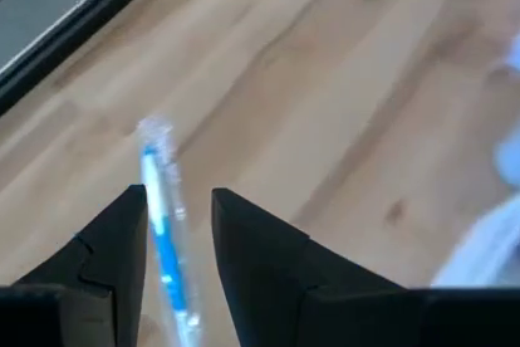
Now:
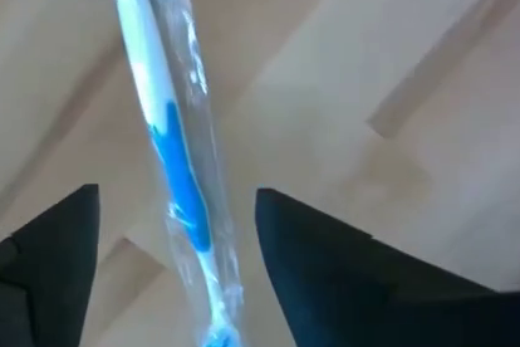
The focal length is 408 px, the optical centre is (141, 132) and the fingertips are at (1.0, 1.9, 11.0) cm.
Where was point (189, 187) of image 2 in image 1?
[174, 271]
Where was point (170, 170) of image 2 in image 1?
[163, 256]
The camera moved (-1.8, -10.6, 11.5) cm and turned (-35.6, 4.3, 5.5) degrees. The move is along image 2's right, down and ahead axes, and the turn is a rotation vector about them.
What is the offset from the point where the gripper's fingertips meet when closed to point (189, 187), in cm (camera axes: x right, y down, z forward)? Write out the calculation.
In image 1: (174, 271)
Lens distortion: small
Without the rotation = (174, 271) rotated by (35.6, -4.3, -5.5) degrees = (143, 7)
Disparity in y = 7 − 187 = -180 px
Pixels from centre = 7 − 132 = -125 px
Depth = (focal length × move down − pixels from centre × move ahead) ÷ disparity = (408 × (-10.6) − (-125) × 11.5) ÷ (-180) = (-4324.8 − (-1437.5)) ÷ (-180) = -2887.3 ÷ (-180) = 16.0 cm
Right of the camera = (x − centre x) × depth ÷ focal length = (189 − 141) × 16.0 ÷ 408 = 1.9 cm
Down from the camera = (y − centre y) × depth ÷ focal length = (187 − 132) × 16.0 ÷ 408 = 2.2 cm
Offset = (right, down, depth) − fingertips = (1.9, 2.2, 16.0) − (1.0, 1.9, 11.0) = (0.9, 0.3, 5.0) cm
If I closed now, would that point be between the fingertips? no
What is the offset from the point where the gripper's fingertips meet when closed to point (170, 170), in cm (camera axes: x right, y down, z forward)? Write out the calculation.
In image 1: (163, 256)
Lens distortion: small
Without the rotation = (163, 256) rotated by (35.6, -4.3, -5.5) degrees = (131, -7)
Disparity in y = -7 − 170 = -177 px
Pixels from centre = -7 − 132 = -139 px
Depth = (focal length × move down − pixels from centre × move ahead) ÷ disparity = (408 × (-10.6) − (-139) × 11.5) ÷ (-177) = (-4324.8 − (-1598.5)) ÷ (-177) = -2726.3 ÷ (-177) = 15.4 cm
Right of the camera = (x − centre x) × depth ÷ focal length = (170 − 141) × 15.4 ÷ 408 = 1.1 cm
Down from the camera = (y − centre y) × depth ÷ focal length = (170 − 132) × 15.4 ÷ 408 = 1.4 cm
Offset = (right, down, depth) − fingertips = (1.1, 1.4, 15.4) − (1.0, 1.9, 11.0) = (0.1, -0.5, 4.4) cm
If I closed now, would that point be between the fingertips? no
